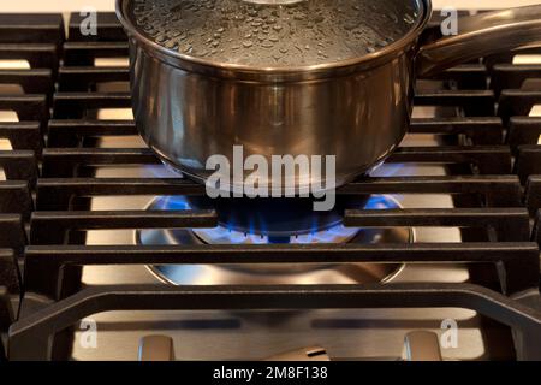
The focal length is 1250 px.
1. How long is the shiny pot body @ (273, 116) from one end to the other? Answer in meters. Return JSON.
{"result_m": 0.161}
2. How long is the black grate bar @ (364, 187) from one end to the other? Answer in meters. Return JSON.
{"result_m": 0.313}
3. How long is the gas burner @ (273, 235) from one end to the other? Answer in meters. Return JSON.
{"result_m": 0.175}
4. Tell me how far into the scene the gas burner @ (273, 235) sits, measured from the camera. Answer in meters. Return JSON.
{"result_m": 0.809}
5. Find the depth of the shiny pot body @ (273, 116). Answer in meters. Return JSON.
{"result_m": 0.722}
